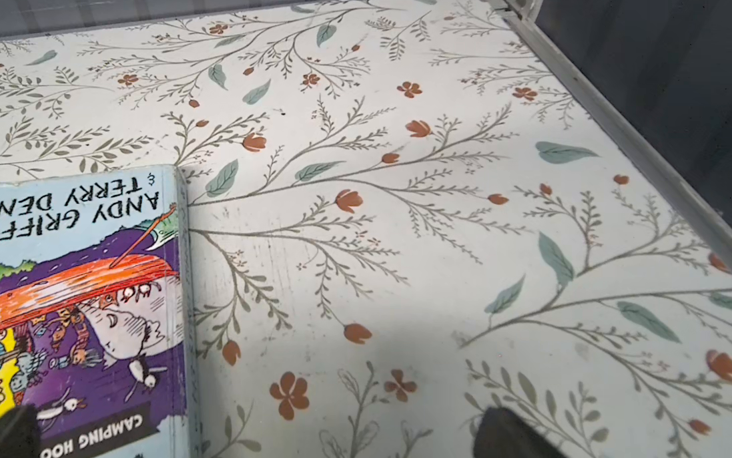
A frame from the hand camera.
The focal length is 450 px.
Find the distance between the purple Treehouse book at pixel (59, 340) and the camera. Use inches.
About 6.5 inches

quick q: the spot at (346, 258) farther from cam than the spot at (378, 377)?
Yes

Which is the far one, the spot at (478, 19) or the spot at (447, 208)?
The spot at (478, 19)

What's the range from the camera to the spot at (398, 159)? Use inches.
About 11.1 inches

